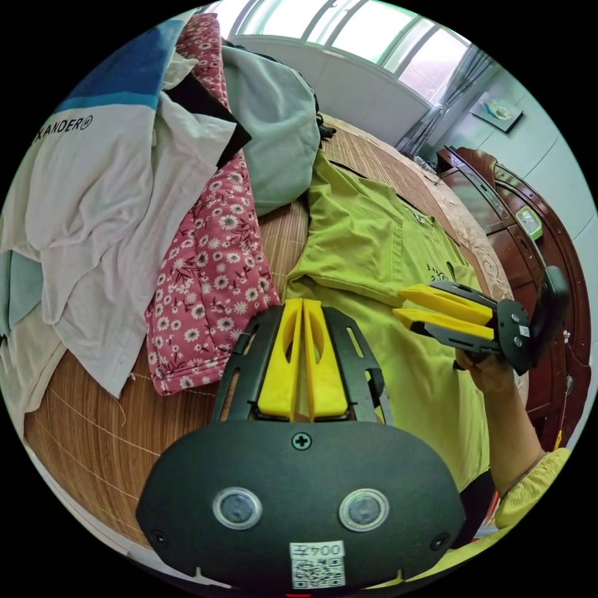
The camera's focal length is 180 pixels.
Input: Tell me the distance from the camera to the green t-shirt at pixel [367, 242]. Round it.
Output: approx. 0.29m
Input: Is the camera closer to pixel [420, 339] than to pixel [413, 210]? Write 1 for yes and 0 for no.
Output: 1
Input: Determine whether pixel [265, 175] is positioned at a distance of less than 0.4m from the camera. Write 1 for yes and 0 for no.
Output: 1
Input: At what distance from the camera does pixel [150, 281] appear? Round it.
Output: approx. 0.14m
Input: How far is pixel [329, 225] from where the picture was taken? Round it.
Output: approx. 0.27m
